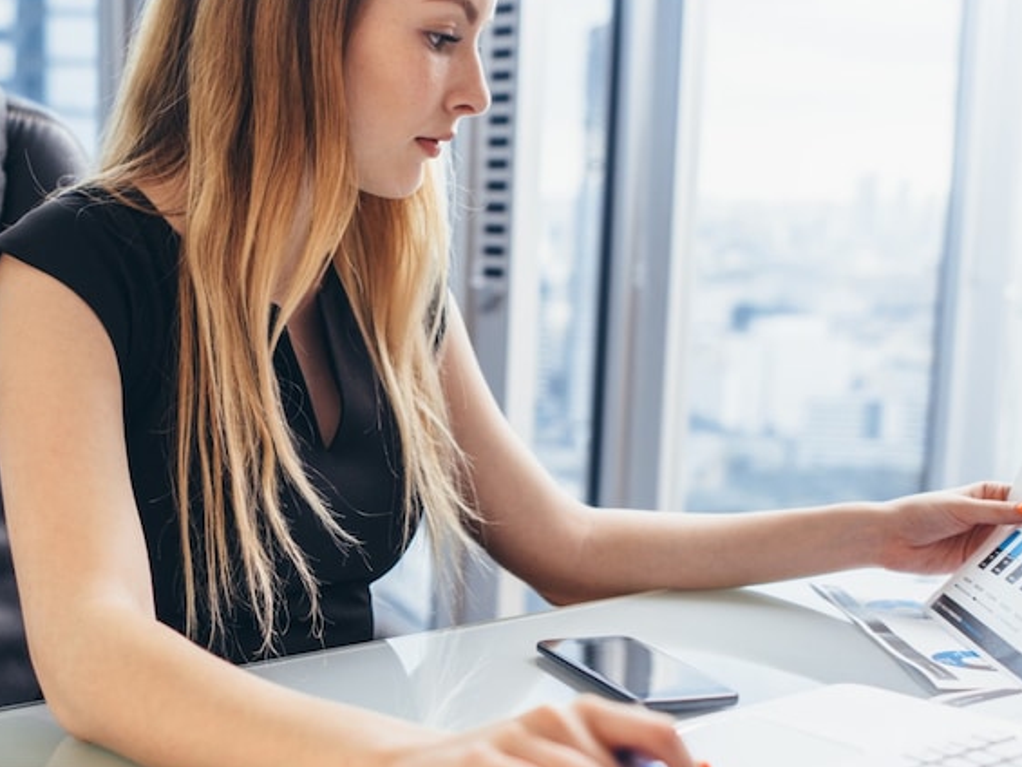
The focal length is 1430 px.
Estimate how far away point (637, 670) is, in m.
0.883
